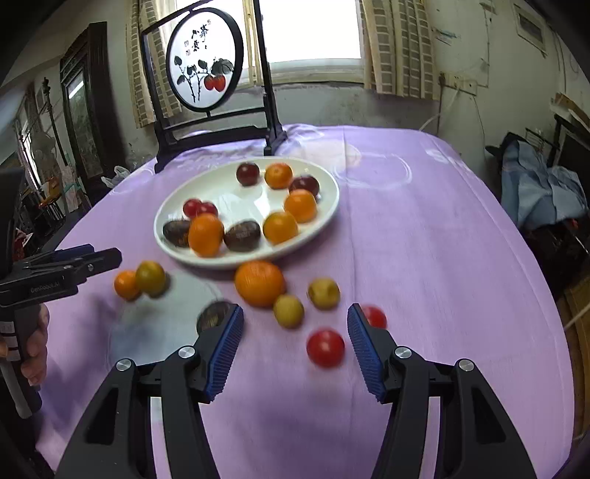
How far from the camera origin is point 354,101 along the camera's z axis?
0.892 meters

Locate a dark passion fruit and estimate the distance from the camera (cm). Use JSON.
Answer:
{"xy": [212, 315], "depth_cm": 17.9}

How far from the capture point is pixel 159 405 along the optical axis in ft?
0.428

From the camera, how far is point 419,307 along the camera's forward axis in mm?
177

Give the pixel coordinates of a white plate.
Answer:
[325, 214]

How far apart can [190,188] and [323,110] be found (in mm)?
909

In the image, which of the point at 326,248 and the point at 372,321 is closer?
the point at 372,321

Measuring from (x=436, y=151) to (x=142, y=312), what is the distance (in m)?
0.604

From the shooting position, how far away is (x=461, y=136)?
0.822 m

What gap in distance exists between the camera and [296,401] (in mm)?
138

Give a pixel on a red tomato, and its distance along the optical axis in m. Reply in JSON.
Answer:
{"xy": [326, 348], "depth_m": 0.147}

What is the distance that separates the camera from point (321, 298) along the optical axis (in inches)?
7.24

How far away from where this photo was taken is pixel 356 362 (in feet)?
0.510

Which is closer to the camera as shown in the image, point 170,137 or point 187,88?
point 187,88

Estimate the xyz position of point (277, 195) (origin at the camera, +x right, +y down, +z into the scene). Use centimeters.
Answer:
(-2.8, -8.2, 33.2)

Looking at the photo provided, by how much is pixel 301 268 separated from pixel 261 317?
66mm

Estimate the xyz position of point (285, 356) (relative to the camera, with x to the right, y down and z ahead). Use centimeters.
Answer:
(-0.8, 8.3, 16.6)

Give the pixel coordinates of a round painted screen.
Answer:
[204,59]

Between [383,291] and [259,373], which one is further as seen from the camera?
[383,291]

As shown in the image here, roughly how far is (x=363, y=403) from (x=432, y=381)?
0.303ft

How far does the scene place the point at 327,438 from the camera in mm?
114
